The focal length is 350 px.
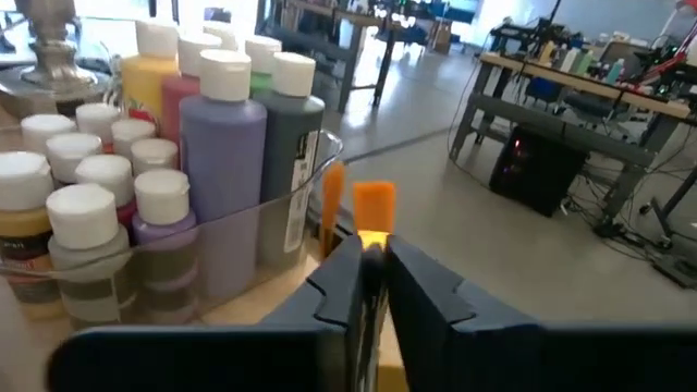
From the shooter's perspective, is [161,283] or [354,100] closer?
[161,283]

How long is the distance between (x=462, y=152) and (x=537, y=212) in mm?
859

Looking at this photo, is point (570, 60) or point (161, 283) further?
point (570, 60)

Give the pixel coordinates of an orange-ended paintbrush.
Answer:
[373, 210]

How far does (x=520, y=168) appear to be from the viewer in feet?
7.761

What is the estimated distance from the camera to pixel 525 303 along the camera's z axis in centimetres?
161.7

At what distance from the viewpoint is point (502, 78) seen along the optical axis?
9.019ft

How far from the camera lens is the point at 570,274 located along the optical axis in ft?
6.122

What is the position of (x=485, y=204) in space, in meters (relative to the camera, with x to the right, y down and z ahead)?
(0.913, 0.077, 2.346)

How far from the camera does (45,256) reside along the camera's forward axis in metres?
0.198

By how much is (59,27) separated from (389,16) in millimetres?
3220

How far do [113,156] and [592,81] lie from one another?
2671 millimetres

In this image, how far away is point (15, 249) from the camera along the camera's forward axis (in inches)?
7.49

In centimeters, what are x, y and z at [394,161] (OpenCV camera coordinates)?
(35.3, -22.9, 264.6)

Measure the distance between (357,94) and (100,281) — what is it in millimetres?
3907

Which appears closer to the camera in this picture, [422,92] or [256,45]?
[256,45]

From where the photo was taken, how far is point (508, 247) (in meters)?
1.974

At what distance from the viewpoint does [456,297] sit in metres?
0.067
